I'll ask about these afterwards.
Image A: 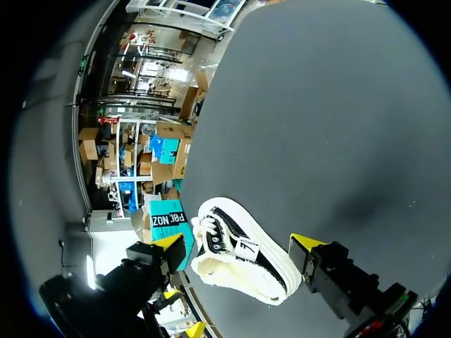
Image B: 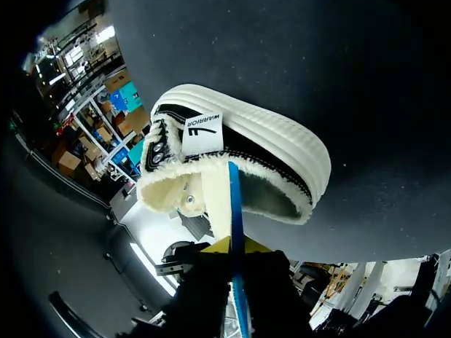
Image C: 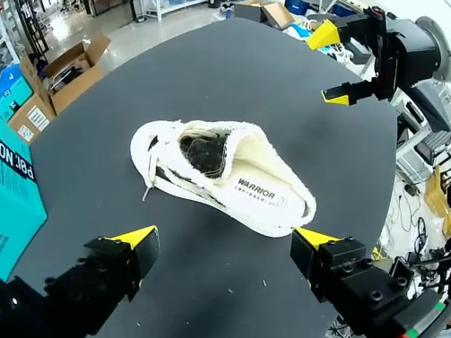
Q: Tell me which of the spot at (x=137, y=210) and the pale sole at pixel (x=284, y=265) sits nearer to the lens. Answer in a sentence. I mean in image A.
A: Between the spot at (x=137, y=210) and the pale sole at pixel (x=284, y=265), the one more in the foreground is the pale sole at pixel (x=284, y=265).
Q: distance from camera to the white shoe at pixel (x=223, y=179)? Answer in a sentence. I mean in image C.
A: In camera coordinates, the white shoe at pixel (x=223, y=179) has a depth of 164 mm.
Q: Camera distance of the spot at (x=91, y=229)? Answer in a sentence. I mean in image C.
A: The scene depth at the spot at (x=91, y=229) is 222 mm.
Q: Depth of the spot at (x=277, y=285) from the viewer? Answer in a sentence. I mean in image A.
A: The spot at (x=277, y=285) sits 157 mm from the camera.
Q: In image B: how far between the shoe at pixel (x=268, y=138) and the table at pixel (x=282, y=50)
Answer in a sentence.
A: Going straight from the shoe at pixel (x=268, y=138) to the table at pixel (x=282, y=50) covers 61 mm.
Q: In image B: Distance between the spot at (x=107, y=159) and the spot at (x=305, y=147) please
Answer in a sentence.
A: The spot at (x=107, y=159) and the spot at (x=305, y=147) are 3017 mm apart.
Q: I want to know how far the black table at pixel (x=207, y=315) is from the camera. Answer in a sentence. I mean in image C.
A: The estimated depth of the black table at pixel (x=207, y=315) from the camera is 189 mm.
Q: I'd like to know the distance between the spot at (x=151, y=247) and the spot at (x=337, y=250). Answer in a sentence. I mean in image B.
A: distance from the spot at (x=151, y=247) to the spot at (x=337, y=250) is roughly 3647 mm
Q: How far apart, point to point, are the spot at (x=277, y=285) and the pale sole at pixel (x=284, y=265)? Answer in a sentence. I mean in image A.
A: The estimated distance from the pale sole at pixel (x=284, y=265) to the spot at (x=277, y=285) is 34 mm.
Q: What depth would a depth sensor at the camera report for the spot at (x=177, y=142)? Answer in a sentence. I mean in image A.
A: The distance from the camera to the spot at (x=177, y=142) is 1361 mm.
